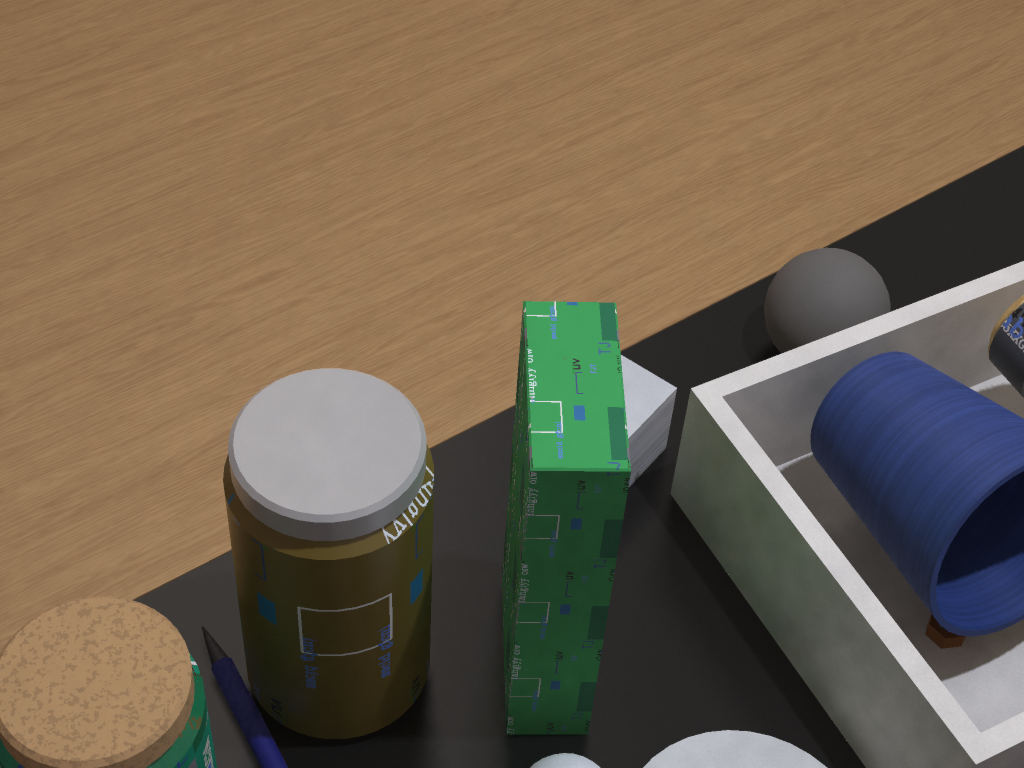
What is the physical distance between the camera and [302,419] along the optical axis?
630 millimetres

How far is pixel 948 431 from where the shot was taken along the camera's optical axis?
27.58 inches

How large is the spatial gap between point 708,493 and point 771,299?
11.8cm

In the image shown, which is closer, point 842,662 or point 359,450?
point 359,450

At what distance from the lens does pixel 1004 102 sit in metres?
2.147

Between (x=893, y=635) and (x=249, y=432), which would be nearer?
(x=249, y=432)

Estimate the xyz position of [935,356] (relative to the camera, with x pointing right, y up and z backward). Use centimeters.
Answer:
(19.8, 1.3, -81.7)

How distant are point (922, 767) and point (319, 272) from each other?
1.308m

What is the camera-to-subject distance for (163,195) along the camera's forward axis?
196.9 cm

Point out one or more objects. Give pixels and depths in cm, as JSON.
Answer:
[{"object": "box", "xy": [562, 513], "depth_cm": 60.6}, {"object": "ball", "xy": [822, 297], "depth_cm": 81.9}]

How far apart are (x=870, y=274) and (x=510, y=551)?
0.243 meters

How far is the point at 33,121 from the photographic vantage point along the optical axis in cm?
203.9

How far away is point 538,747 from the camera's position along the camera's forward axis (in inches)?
28.35

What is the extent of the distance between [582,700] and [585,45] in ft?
5.174

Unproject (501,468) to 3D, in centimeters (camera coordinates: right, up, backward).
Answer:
(-0.5, -3.9, -81.4)

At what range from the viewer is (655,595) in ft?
2.532

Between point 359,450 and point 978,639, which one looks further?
point 978,639

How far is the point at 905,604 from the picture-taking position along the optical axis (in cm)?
77.1
